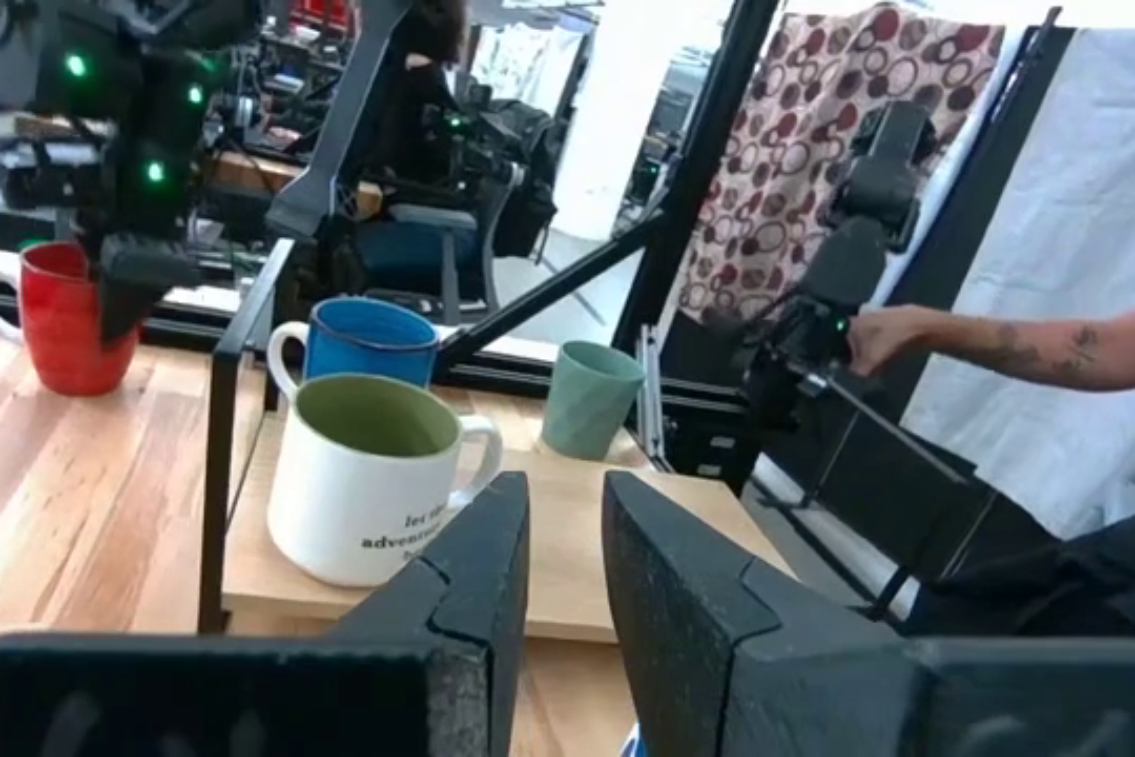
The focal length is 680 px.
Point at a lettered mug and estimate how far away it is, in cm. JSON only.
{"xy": [364, 501], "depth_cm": 34.7}
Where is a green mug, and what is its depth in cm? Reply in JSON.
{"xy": [597, 375], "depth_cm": 65.0}
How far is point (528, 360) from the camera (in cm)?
84.1
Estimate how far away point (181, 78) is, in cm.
44.5
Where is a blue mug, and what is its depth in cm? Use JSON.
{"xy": [368, 348], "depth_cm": 42.5}
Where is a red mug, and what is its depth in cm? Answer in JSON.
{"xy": [78, 364], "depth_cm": 53.4}
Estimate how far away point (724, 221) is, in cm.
306.6
